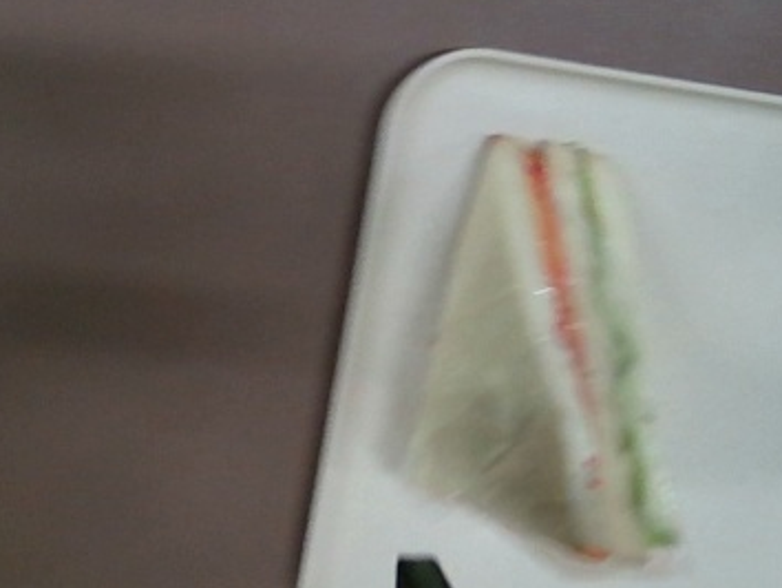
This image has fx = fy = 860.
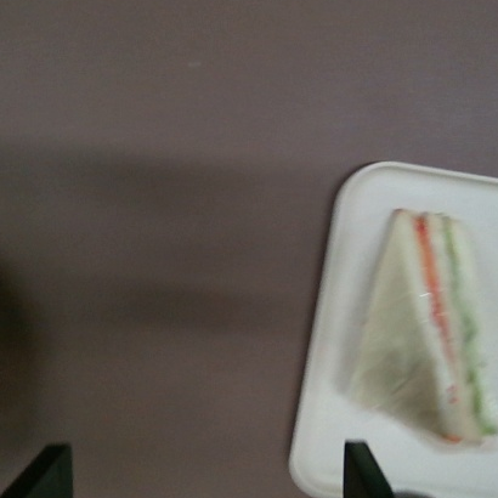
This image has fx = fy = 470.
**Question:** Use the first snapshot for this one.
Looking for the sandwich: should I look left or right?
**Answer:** right

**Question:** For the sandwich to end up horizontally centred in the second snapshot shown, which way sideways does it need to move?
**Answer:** left

